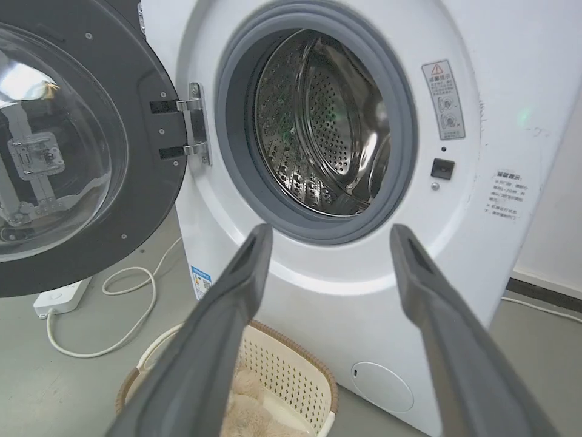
Distance to the spot at (134, 130) exceeds distance to the spot at (516, 33) by how much? (Unit: cm) Round it. Reply in plain English.
Roughly 25 cm farther from the camera.
Q: distance between the spot at (500, 87) and the spot at (213, 382)? (Unit: cm) Round it. Reply in plain English.
I get 31 cm.
i need the depth for the spot at (6, 38)
(Unit: cm) Round it. Reply in plain English.
Maybe 36 cm.
From the camera, how far is the metal hinge at (194, 124)? (Unit: cm) Round it. Reply in plain English.
I'd estimate 52 cm.
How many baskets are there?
There is one basket.
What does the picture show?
A gripper's two dark fingers reach toward an open white front-loading washing machine, with a basket holding something fluffy and tan on the floor below.
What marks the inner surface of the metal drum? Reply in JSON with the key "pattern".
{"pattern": "small holes"}
